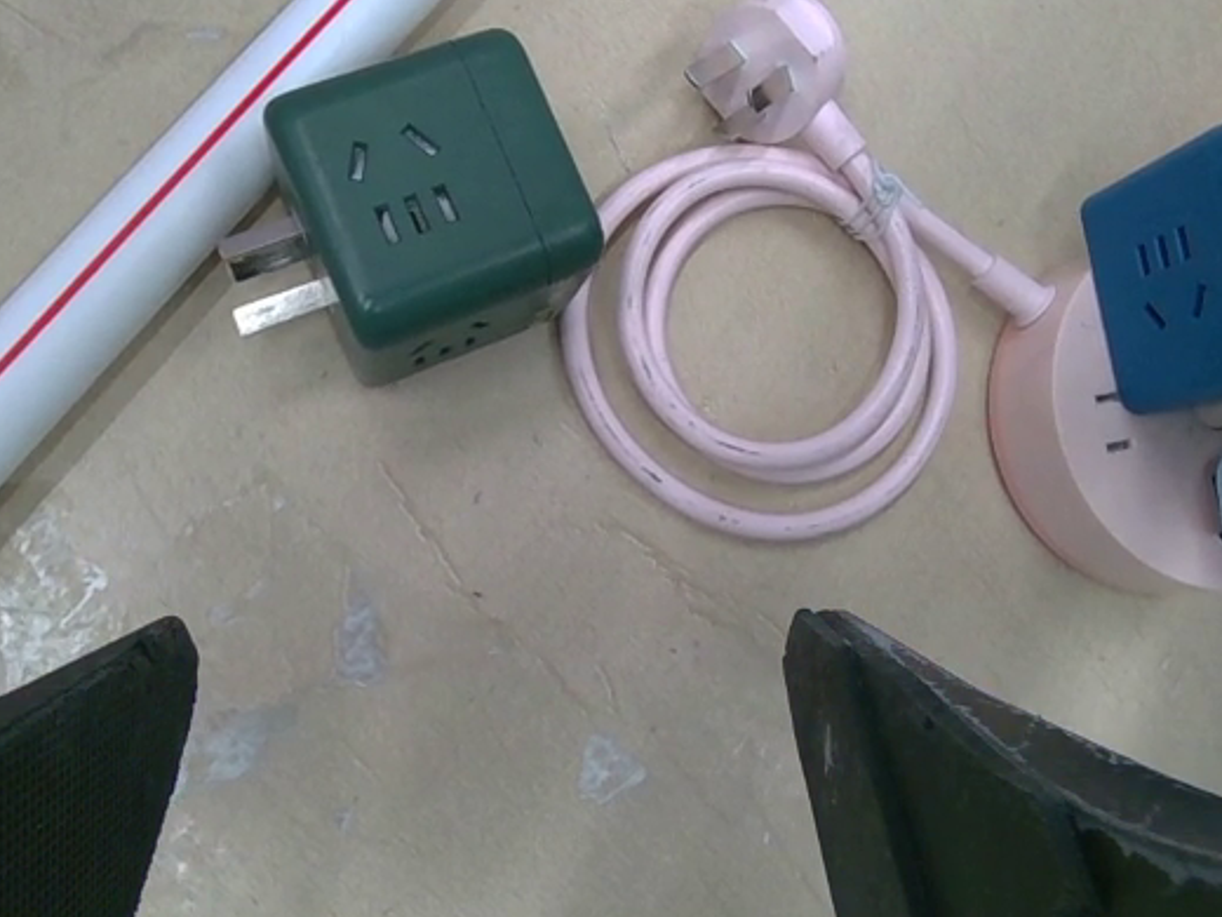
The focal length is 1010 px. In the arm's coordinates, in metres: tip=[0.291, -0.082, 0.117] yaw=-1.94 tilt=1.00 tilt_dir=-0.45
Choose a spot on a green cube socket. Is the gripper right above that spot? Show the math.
Green cube socket: at (431, 198)
Spot straight below the gripper: (469, 627)
Offset right in the image ~ -0.012 m
Offset up in the image ~ 0.086 m
Image right, in the arm's axes = (cos(yaw), sin(yaw)) = (cos(-1.94), sin(-1.94)) = (-0.361, -0.933)
Image up, in the arm's axes = (-sin(yaw), cos(yaw)) = (0.933, -0.361)
Move = offset right * image right + offset up * image up = -0.012 * (-0.361, -0.933) + 0.086 * (0.933, -0.361) = (0.085, -0.020) m
Goal = tip + move = (0.291, -0.082) + (0.085, -0.020) = (0.376, -0.102) m
Distance to move = sqrt(0.085**2 + (-0.020)**2) = 0.087 m
Lined up (within 0.02 m)? 0.087 >= 0.02, so no
